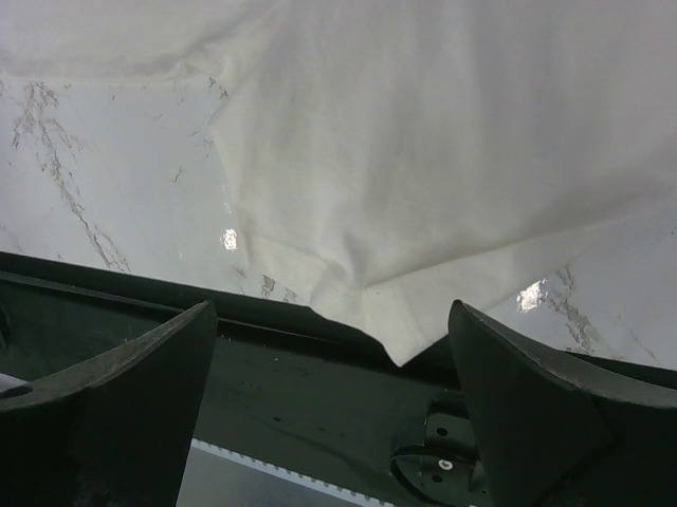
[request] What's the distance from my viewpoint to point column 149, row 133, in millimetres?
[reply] 254 millimetres, roughly.
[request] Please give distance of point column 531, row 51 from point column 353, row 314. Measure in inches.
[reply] Somewhere around 6.2 inches.
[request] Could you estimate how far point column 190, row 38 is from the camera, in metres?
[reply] 0.219 metres.
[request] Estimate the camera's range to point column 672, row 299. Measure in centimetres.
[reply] 18.2 centimetres, roughly.
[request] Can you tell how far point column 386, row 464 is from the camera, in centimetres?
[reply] The depth is 28.2 centimetres.
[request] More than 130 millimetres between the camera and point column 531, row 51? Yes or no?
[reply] Yes
